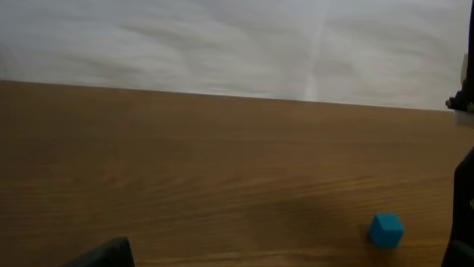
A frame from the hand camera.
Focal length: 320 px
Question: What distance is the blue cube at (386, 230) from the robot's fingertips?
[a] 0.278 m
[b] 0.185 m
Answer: a

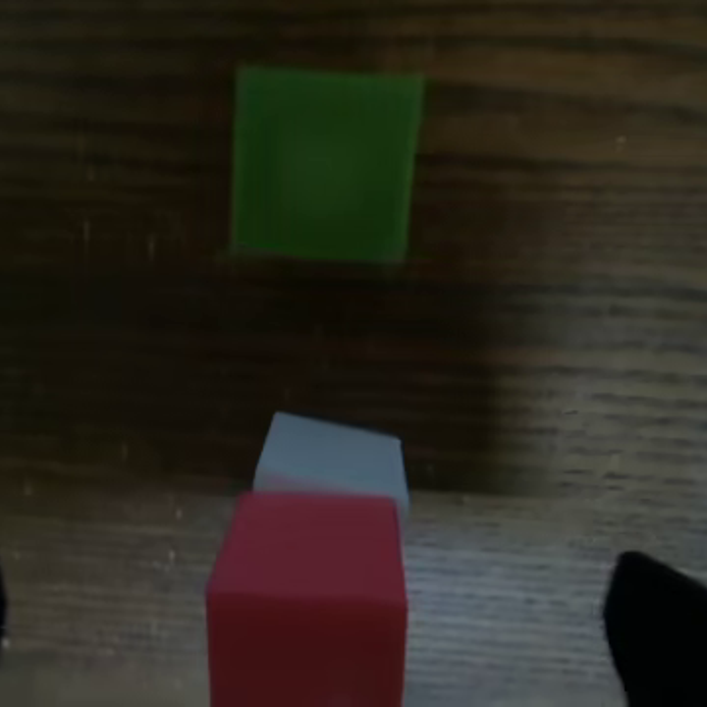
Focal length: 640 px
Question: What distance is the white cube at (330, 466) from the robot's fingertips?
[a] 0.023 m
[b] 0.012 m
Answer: a

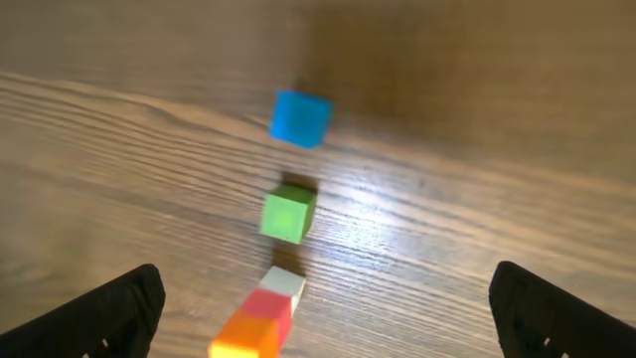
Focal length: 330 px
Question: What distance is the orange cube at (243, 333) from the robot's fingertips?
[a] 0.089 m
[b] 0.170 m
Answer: a

